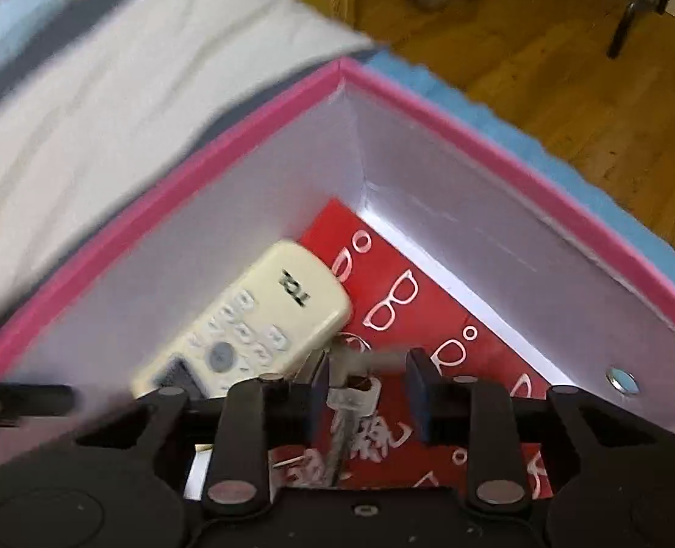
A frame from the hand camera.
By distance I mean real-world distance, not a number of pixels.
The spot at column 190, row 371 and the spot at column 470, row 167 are 166 millimeters apart.
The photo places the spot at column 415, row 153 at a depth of 186 millimeters.
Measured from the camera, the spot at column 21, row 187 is 333 millimeters away.
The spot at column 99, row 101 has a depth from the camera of 359 millimeters.
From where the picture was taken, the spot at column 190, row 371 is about 221 millimeters away.
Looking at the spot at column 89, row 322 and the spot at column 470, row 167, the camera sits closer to the spot at column 470, row 167.
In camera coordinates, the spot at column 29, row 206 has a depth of 318 millimeters.
